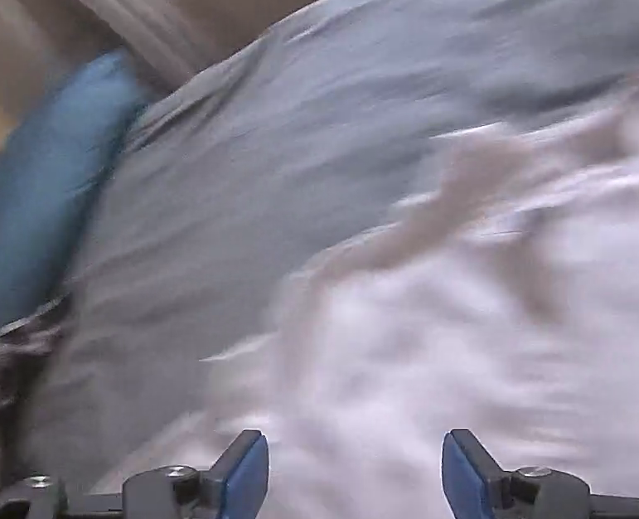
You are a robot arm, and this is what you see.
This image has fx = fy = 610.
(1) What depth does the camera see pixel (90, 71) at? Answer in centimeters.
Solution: 108.9
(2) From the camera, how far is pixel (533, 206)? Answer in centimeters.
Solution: 38.2
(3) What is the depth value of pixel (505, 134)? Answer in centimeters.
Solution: 42.2
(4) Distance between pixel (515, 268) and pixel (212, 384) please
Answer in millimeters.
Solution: 257
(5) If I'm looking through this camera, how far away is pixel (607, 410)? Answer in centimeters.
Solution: 28.1
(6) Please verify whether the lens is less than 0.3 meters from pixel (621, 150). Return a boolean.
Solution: False
